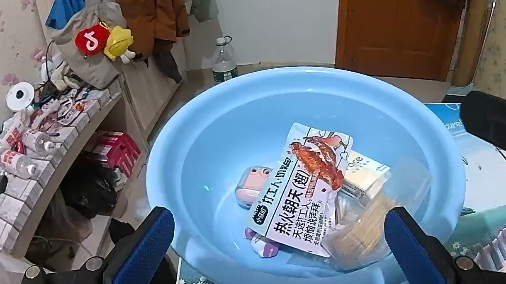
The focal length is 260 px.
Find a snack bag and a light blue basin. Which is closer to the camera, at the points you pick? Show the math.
Snack bag: pixel (292, 210), depth ≈ 21.3 cm
Light blue basin: pixel (234, 126), depth ≈ 27.8 cm
Comparison: 21.3 < 27.8
Closer to the camera: snack bag
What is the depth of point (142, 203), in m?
0.916
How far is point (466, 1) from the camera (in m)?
1.175
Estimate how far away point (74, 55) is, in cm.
64.2
